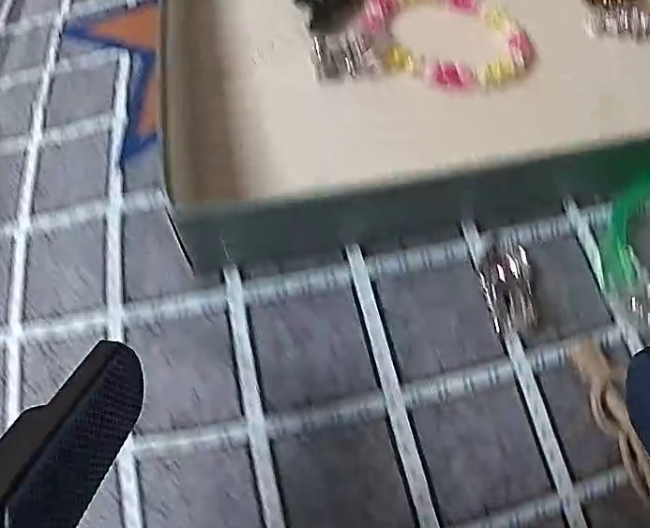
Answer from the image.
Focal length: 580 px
**Which one is less deep in the scene, the spot at pixel x=542, y=85 or the spot at pixel x=272, y=373?**
spot at pixel x=272, y=373

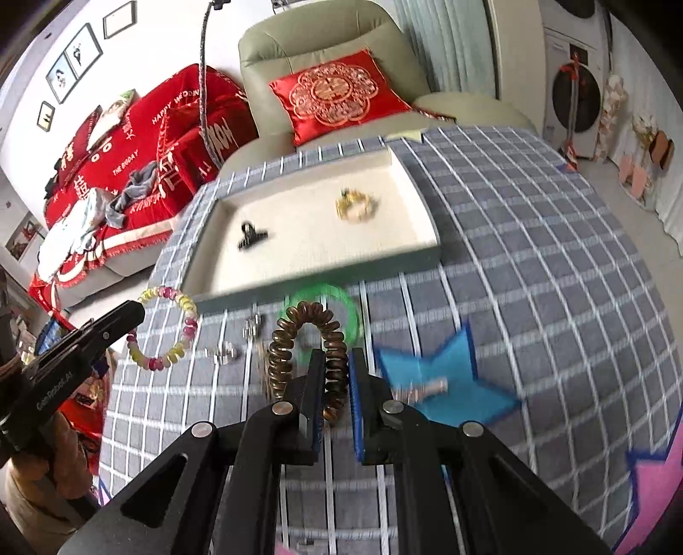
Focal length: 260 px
**Which one is less deep in the scene, the spot at pixel x=453, y=178 or the spot at pixel x=199, y=175?**
spot at pixel x=453, y=178

